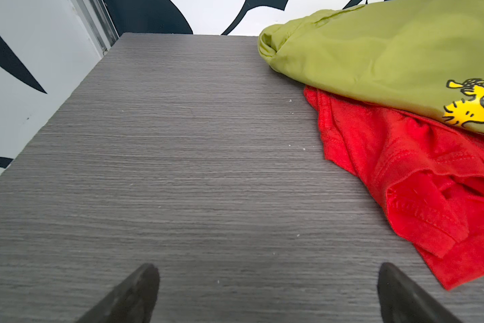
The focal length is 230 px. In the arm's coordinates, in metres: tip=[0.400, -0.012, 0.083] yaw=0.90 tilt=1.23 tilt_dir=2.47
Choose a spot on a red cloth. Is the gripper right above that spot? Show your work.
Red cloth: pixel (471, 195)
Where the gripper would land: (262, 314)
Gap right in the picture ≈ 0.172 m
Gap up in the picture ≈ 0.073 m
Picture right, in the arm's axes = (cos(yaw), sin(yaw)) = (cos(0.90), sin(0.90)) = (0.622, 0.783)
Picture up, in the arm's axes = (-sin(yaw), cos(yaw)) = (-0.783, 0.622)
Move = gap right × picture right + gap up × picture up = 0.172 × (0.622, 0.783) + 0.073 × (-0.783, 0.622) = (0.050, 0.180) m
Goal = tip + move = (0.400, -0.012) + (0.050, 0.180) = (0.450, 0.168) m
Distance to move = √(0.050² + 0.180²) = 0.187 m
Lined up (within 0.02 m)? 0.187 ≥ 0.02, so no
